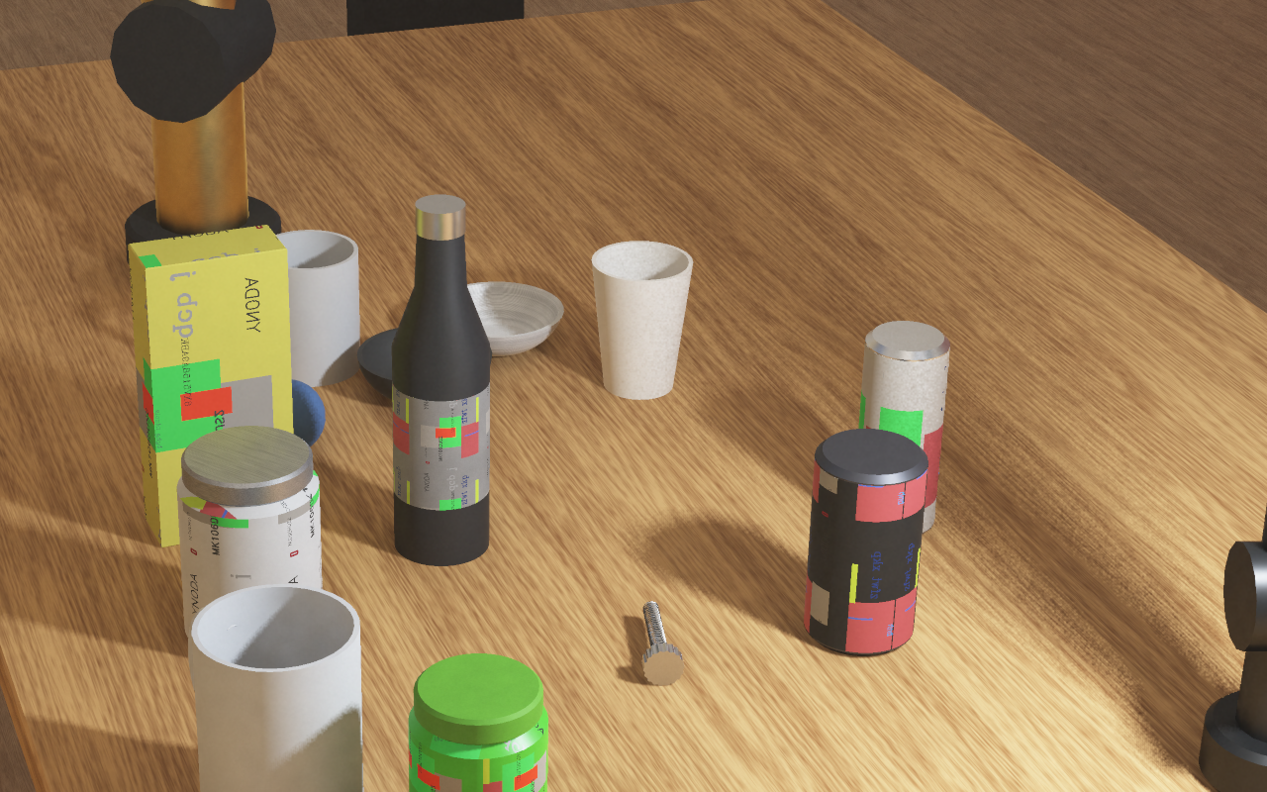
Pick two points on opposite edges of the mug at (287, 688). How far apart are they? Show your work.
Physical size ≈ 8.4 cm
Edge pixels: (194, 690), (360, 687)
Size in pixels = sqrt((360 - 194)^2 + (690 - 687)^2) = 166 px
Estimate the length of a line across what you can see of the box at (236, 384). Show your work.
Physical size ≈ 9.4 cm
Edge pixels: (138, 390), (291, 381)
Size in pixels = sqrt((291 - 138)^2 + (390 - 381)^2) = 153 px
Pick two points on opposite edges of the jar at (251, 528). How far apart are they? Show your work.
Physical size ≈ 8.0 cm
Edge pixels: (179, 533), (320, 525)
Size in pixels = sqrt((320 - 179)^2 + (533 - 525)^2) = 141 px
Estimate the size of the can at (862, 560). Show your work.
Physical size ≈ 13.4 cm
Edge pixels: (854, 655), (874, 429)
Size in pixels = sqrt((874 - 854)^2 + (655 - 429)^2) = 227 px
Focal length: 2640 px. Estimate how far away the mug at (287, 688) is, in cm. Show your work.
Depth = focal length * physical size / size in pixels = 2640 * 8.4 / 166 = 133.6 cm
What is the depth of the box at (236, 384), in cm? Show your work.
Depth = focal length * physical size / size in pixels = 2640 * 9.4 / 153 = 162.2 cm
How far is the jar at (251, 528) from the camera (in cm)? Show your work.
Depth = focal length * physical size / size in pixels = 2640 * 8.0 / 141 = 149.8 cm
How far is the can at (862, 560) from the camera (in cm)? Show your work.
Depth = focal length * physical size / size in pixels = 2640 * 13.4 / 227 = 155.8 cm
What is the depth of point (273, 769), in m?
1.34
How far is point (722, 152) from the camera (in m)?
2.29
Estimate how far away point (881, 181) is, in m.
2.24
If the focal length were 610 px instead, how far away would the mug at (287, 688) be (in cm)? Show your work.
Depth = focal length * physical size / size in pixels = 610 * 8.4 / 166 = 30.9 cm
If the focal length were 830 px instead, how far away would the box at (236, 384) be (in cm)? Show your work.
Depth = focal length * physical size / size in pixels = 830 * 9.4 / 153 = 51.0 cm
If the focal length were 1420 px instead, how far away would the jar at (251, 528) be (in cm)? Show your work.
Depth = focal length * physical size / size in pixels = 1420 * 8.0 / 141 = 80.6 cm
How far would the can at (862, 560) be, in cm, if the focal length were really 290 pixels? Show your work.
Depth = focal length * physical size / size in pixels = 290 * 13.4 / 227 = 17.1 cm
